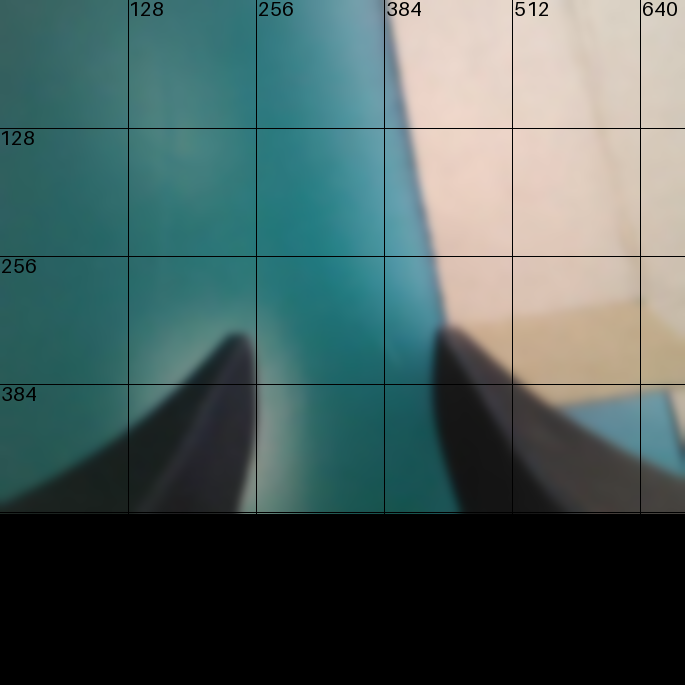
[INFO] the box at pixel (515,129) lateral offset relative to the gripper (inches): right 3.9
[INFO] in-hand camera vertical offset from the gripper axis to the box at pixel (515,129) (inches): up 0.8
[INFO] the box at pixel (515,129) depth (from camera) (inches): 11.7
